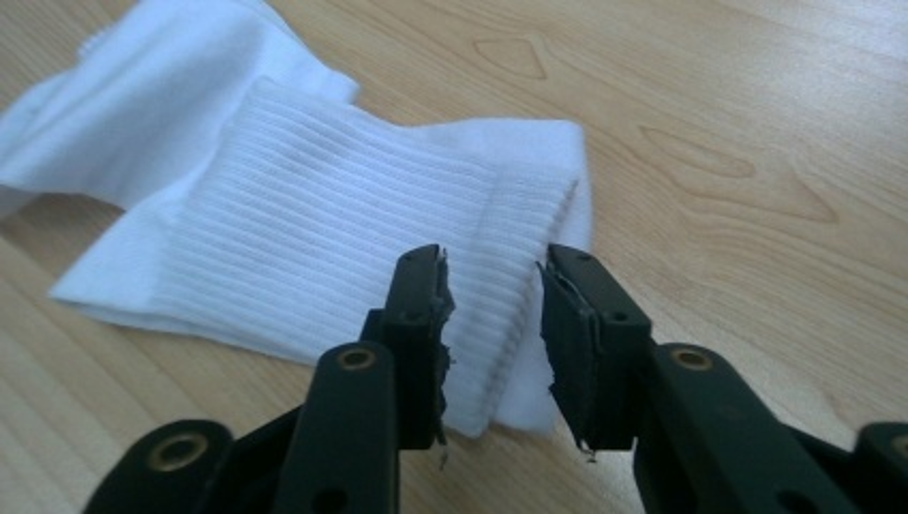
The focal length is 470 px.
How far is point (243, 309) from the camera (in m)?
0.129
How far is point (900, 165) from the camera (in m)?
0.140
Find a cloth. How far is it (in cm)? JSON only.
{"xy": [279, 189], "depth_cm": 13.7}
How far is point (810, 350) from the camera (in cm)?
12.3
